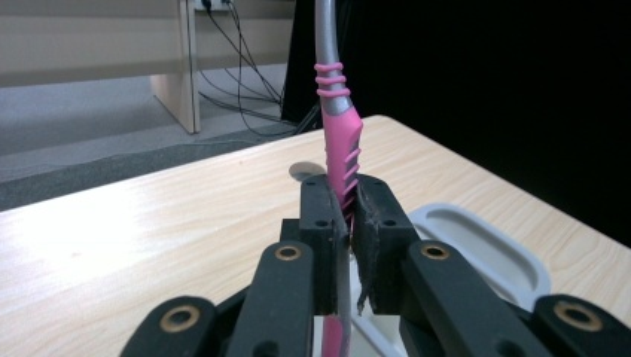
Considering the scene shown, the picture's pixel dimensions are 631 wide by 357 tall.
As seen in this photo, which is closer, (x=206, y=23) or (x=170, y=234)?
(x=170, y=234)

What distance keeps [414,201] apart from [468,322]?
0.362 metres

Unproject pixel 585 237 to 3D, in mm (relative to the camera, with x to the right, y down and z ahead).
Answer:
(330, 72, 392)

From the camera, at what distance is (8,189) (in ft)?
3.554

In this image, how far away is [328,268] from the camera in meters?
0.077

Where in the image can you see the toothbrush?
(340, 142)

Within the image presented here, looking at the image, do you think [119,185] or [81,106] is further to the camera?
[81,106]

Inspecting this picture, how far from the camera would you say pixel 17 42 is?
100.4 centimetres

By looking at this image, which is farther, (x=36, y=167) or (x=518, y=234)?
(x=36, y=167)

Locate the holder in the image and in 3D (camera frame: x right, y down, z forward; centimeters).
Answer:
[482,246], at (10.2, 4.1, 19.7)

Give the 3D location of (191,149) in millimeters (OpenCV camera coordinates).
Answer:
(-562, -132, 1457)

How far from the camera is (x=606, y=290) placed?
0.330 metres

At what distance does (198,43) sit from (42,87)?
100.3 centimetres

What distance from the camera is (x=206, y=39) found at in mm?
1368

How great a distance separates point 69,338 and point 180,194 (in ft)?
0.528

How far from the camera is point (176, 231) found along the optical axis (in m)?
0.302

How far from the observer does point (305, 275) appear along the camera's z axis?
6.3 cm

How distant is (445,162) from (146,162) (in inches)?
48.55

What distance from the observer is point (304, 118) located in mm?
1632
